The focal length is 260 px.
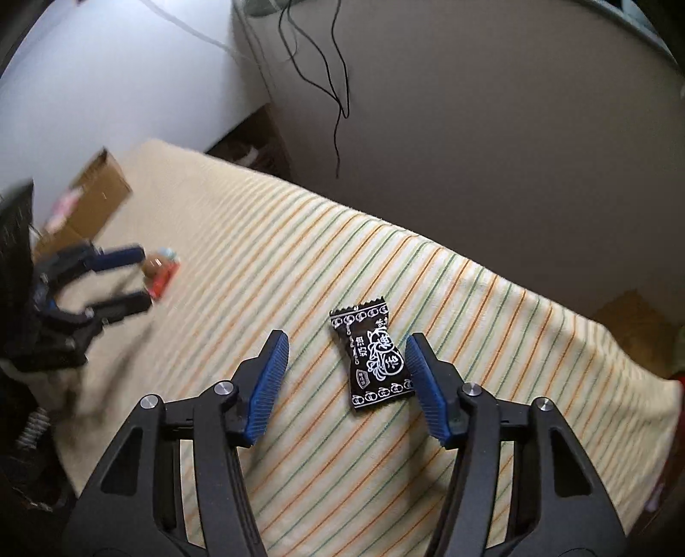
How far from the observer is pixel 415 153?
1.480 ft

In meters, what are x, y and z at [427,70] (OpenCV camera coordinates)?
(0.125, -0.297, 0.295)

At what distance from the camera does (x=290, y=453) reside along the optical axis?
0.104m

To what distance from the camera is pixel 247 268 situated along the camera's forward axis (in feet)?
0.527

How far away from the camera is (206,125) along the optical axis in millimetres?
483

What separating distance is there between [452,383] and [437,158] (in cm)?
44.8

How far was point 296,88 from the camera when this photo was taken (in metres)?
0.485

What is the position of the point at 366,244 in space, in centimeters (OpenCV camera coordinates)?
(1.3, -1.5, 15.1)

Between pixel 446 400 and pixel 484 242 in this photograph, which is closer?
pixel 446 400

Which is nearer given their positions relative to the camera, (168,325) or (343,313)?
(343,313)

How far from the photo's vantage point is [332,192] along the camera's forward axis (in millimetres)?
750

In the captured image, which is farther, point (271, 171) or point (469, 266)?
point (271, 171)

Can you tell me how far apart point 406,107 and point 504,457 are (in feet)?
1.537

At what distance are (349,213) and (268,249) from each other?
5.7cm

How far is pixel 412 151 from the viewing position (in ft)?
1.483

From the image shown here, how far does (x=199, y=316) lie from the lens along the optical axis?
0.496 feet

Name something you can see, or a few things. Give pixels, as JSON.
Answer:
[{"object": "brown cardboard box", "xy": [96, 195]}]

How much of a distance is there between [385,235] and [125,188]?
0.354 m
